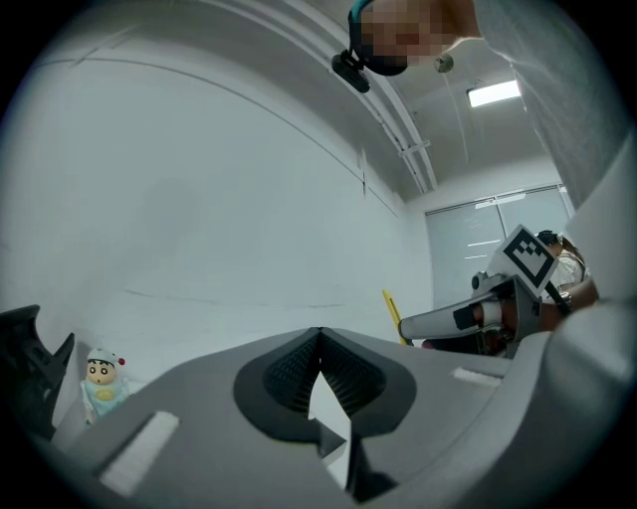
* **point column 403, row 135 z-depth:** 119.3cm.
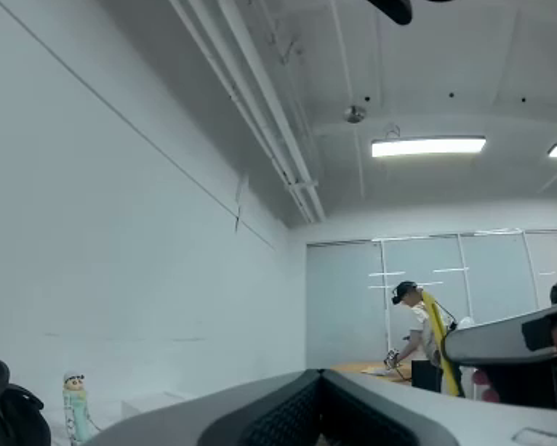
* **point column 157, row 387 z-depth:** 93.2cm.
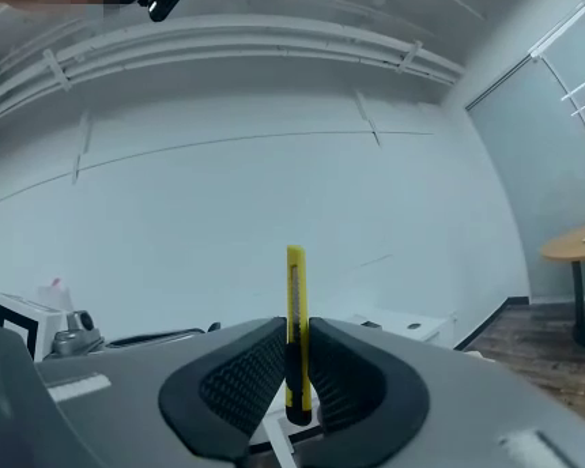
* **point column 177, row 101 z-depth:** 129.5cm.
